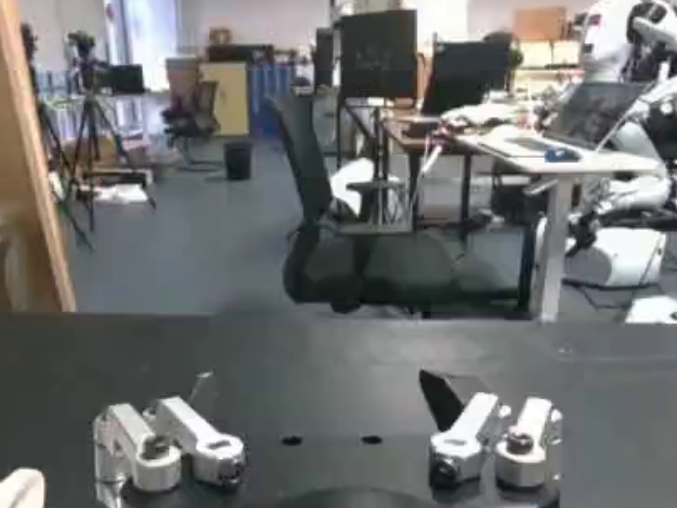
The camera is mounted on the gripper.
- Find the distance between the surface at 527,240 and the camera.
A: 117.0 cm
B: 264.8 cm
C: 77.7 cm
D: 176.0 cm
- B
- Which sits further from the lens, the surface at 191,384 or the surface at 666,346?
A: the surface at 191,384
B: the surface at 666,346
- B
- whether the surface at 356,269 is farther from the viewer than the surface at 62,369
A: Yes
B: No
- A
- Measure how far the surface at 191,384 and the surface at 501,379 are from each other.
A: 67.3 cm
B: 44.3 cm
C: 29.2 cm
D: 102.1 cm
- C
